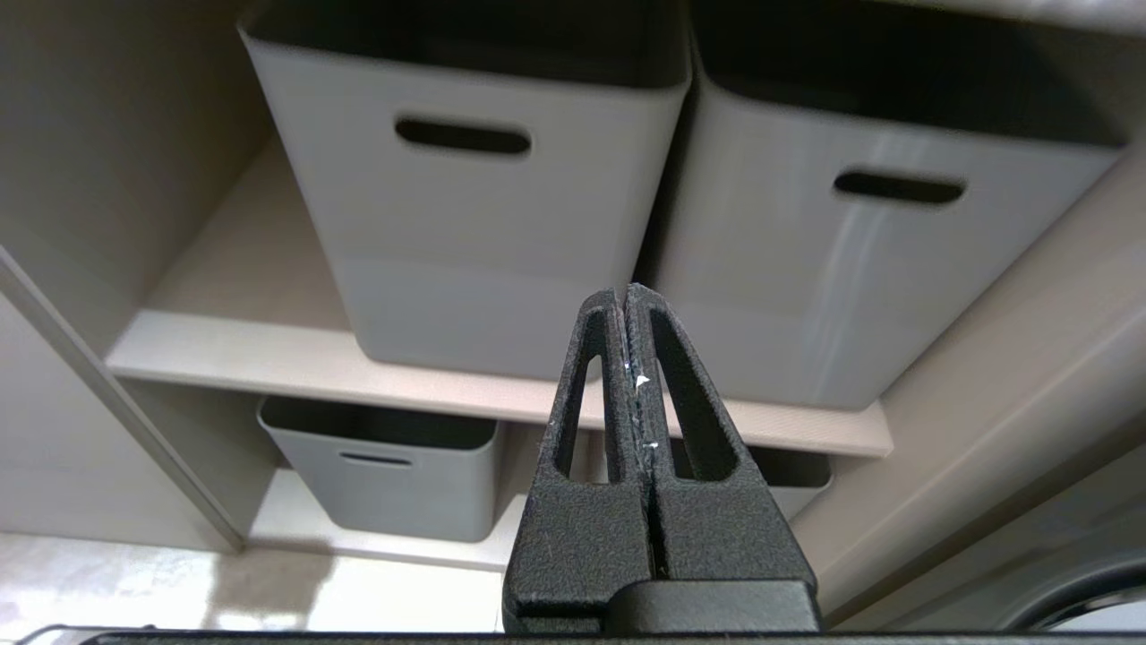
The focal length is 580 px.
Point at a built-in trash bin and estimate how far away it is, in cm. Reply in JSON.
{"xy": [396, 467], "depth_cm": 64.4}
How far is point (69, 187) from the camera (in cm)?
44.9
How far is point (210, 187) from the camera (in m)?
0.630
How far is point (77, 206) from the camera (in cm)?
45.7
